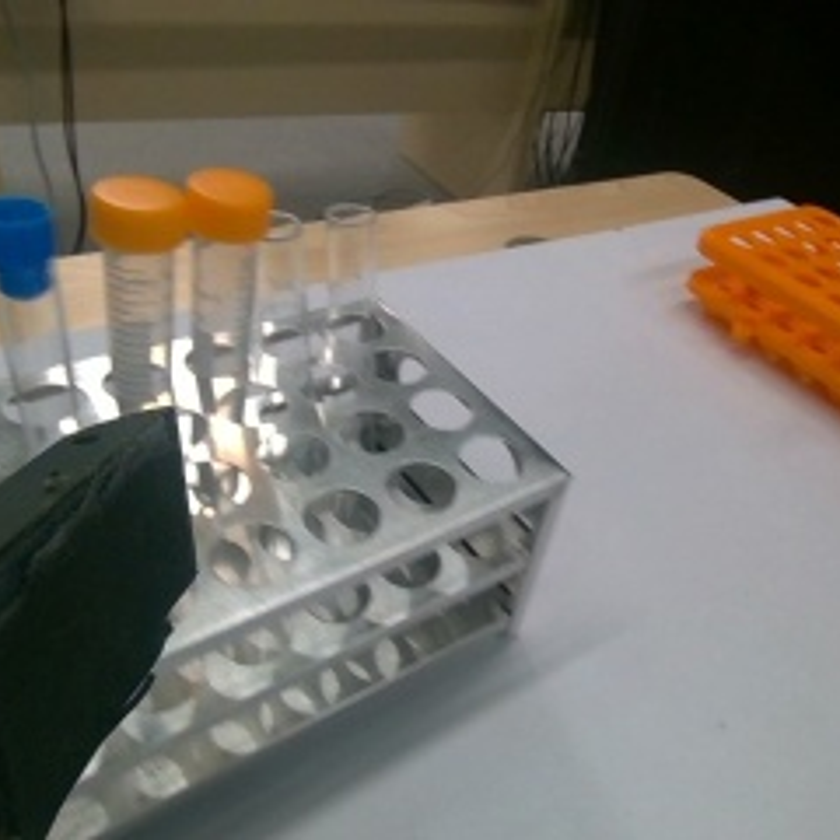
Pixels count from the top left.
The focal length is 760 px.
Question: I'd like to know the width of the orange cap @ (229, 197). [m] Digits only.
Answer: 0.020

Question: Depth reading at the orange cap @ (229, 197)? [m] Digits only.
Answer: 0.184

Question: Roughly how far is the orange cap @ (229, 197) from the blue cap @ (12, 218) in the actual scene? [m] Digits only.
Answer: 0.047

